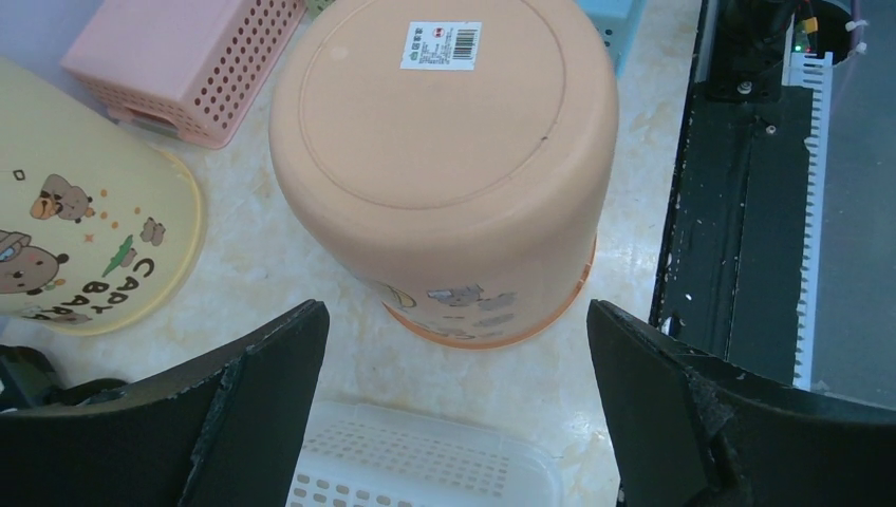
(1) What is the depth gap between the gripper fingertips and the white basket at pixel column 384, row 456, along the approach direction only in cm?
Solution: 2.8
(2) Quick one: depth of the yellow container at pixel column 100, row 200 in cm?
Solution: 41.0
(3) What lateral offset separates the yellow container at pixel column 100, row 200 from the gripper's fingertips in cm? Use signs: + is left.
Solution: 32.3
(4) Need to know: does aligning with the white basket require a leftward move of the jaws?
Solution: yes
